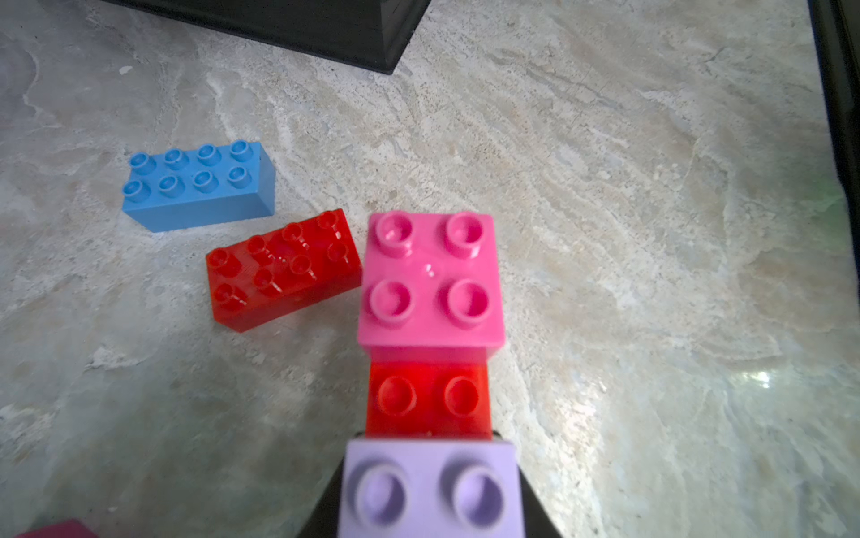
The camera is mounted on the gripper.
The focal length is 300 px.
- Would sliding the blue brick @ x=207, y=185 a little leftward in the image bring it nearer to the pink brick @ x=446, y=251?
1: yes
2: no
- 2: no
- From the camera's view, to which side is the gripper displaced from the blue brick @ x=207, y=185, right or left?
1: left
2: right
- 2: right
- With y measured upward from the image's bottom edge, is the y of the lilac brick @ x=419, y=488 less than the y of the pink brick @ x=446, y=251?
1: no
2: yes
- 2: yes
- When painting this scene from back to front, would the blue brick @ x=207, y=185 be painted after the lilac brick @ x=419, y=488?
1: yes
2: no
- 2: no
